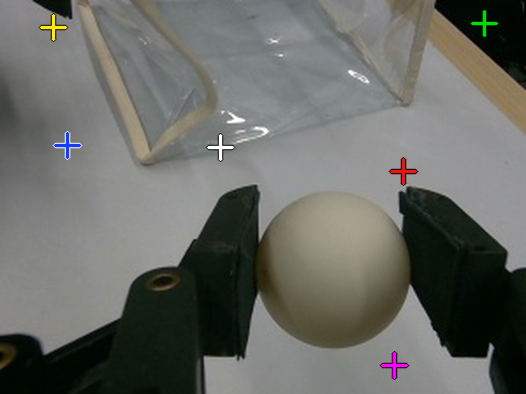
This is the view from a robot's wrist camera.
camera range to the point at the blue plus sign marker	28.2cm
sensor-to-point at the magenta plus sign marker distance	21.5cm
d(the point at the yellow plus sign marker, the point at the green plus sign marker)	150.6cm
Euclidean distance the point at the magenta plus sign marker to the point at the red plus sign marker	15.1cm
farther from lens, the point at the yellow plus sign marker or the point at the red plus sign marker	The point at the yellow plus sign marker
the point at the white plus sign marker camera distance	29.5cm
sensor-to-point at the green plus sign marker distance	134.8cm
